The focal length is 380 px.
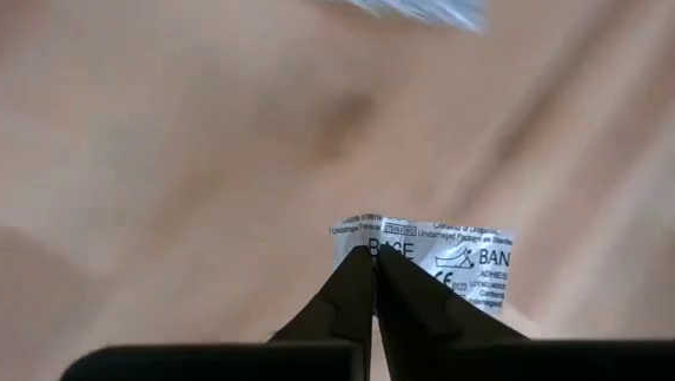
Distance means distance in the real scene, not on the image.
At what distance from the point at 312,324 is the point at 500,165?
15.0cm

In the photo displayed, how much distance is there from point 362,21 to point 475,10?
0.053m

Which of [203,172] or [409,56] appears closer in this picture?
[203,172]

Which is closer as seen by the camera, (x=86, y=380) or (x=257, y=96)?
(x=86, y=380)

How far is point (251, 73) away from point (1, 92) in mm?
76

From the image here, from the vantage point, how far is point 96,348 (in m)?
0.134

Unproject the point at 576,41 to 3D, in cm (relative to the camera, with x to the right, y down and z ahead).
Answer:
(11.9, -7.4, 18.8)

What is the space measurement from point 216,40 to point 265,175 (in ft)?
0.166

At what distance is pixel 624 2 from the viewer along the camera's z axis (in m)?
0.195

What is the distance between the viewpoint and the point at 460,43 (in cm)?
16.6

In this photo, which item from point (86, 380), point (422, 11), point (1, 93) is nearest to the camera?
point (86, 380)

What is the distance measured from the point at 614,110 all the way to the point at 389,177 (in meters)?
0.138

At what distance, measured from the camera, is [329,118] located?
0.498ft

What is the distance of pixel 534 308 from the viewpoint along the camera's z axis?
202 millimetres

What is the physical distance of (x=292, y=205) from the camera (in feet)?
0.497

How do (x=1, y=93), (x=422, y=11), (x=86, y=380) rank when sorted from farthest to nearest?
1. (x=422, y=11)
2. (x=1, y=93)
3. (x=86, y=380)

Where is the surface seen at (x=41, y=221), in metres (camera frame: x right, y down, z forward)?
(-0.097, 0.010, 0.124)

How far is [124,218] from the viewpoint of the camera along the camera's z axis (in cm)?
13.2

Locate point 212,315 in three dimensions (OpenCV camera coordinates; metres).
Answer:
(-0.048, 0.048, 0.147)

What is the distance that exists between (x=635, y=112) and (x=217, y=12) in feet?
0.726

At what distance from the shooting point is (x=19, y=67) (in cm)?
11.7

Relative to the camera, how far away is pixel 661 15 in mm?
205

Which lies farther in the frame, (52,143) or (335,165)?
(335,165)
